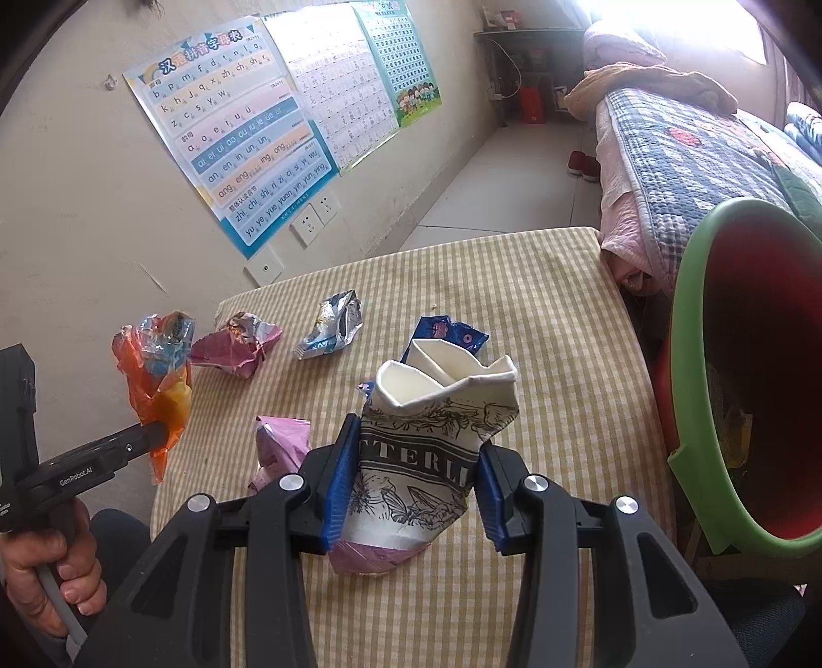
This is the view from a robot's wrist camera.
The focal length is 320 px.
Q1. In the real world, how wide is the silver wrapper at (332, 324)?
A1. 4.3 cm

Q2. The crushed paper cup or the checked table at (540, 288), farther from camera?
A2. The checked table

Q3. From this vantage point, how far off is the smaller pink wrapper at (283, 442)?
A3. 16.8 cm

